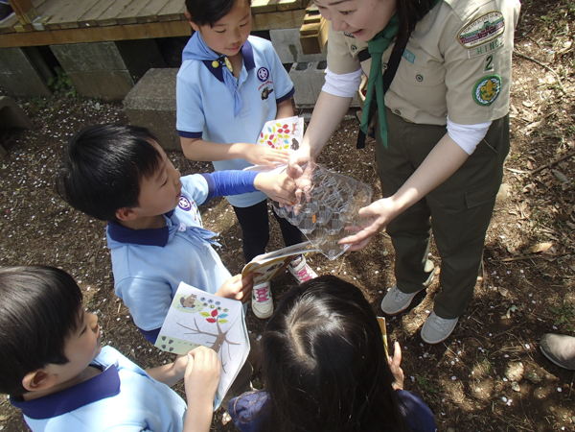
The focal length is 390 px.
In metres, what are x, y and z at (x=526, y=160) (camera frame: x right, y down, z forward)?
(1.89, -0.44, 3.04)

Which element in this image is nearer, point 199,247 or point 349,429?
point 349,429

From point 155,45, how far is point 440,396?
15.9ft

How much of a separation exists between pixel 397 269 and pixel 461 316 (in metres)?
0.54

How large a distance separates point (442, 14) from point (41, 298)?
1440 millimetres

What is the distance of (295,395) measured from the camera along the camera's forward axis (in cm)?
105

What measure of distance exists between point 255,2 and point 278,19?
26cm

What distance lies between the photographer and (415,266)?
2.27 metres

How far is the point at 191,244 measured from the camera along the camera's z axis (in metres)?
1.66

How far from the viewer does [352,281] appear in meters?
2.76

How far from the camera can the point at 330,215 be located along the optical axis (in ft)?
6.94

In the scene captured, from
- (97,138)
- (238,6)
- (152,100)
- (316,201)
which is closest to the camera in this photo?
(97,138)

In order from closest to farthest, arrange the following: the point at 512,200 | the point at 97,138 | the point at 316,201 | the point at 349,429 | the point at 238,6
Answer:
the point at 349,429 → the point at 97,138 → the point at 238,6 → the point at 316,201 → the point at 512,200

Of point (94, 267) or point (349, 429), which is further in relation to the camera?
point (94, 267)

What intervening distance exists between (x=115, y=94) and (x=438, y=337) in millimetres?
4508

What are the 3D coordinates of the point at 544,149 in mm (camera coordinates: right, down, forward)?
(2036, -527, 3051)

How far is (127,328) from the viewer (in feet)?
9.50

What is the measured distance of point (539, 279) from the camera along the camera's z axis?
2.50 m

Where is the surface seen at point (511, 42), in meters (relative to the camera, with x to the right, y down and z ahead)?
(0.70, -0.54, 1.21)

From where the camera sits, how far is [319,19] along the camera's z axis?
9.07 ft

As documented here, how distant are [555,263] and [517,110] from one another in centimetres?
143

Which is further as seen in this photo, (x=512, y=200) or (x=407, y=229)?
(x=512, y=200)

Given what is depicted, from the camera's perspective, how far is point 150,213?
4.79 ft
